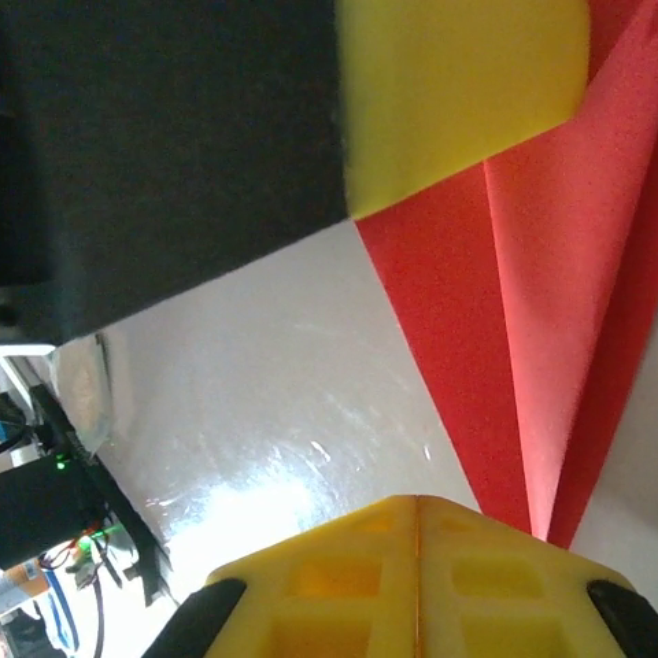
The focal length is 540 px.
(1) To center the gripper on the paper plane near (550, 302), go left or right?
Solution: right
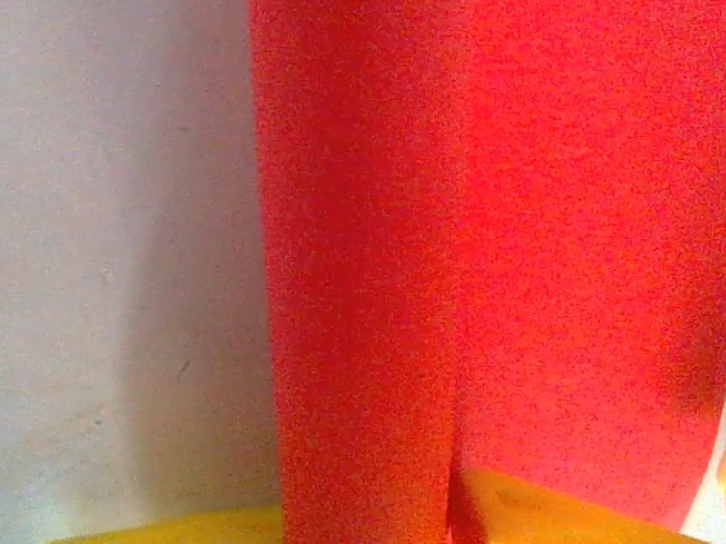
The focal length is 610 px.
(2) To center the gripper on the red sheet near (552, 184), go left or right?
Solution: right
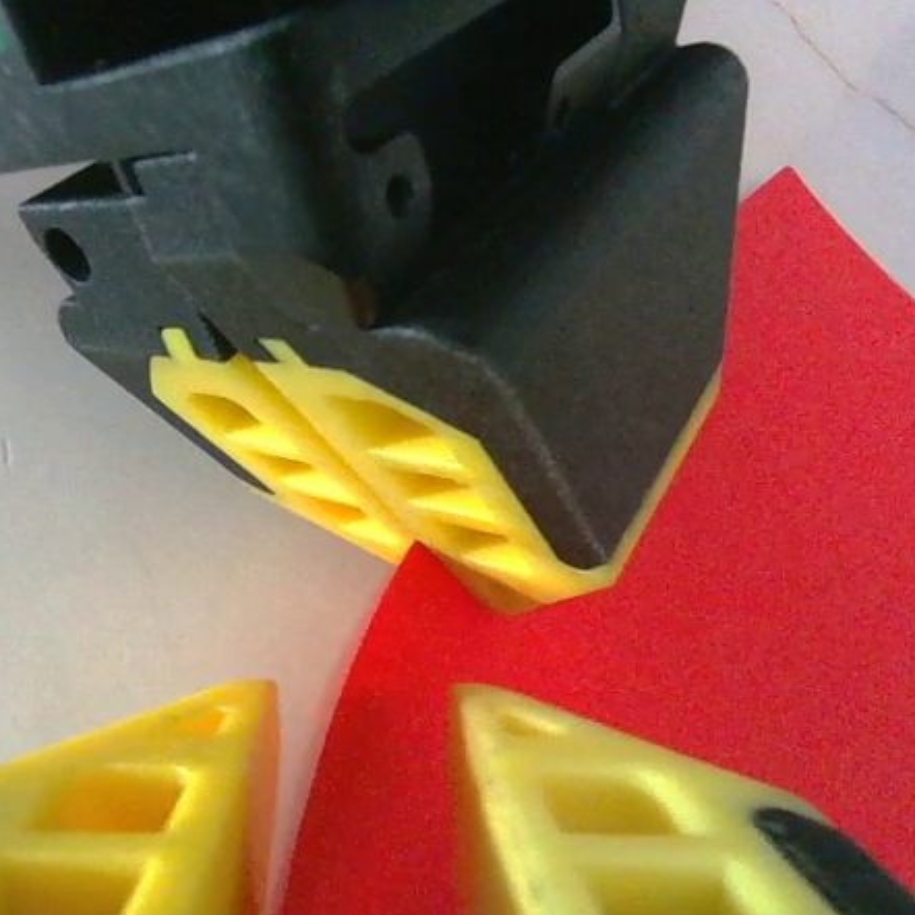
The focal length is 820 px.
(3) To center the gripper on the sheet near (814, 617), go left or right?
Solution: right
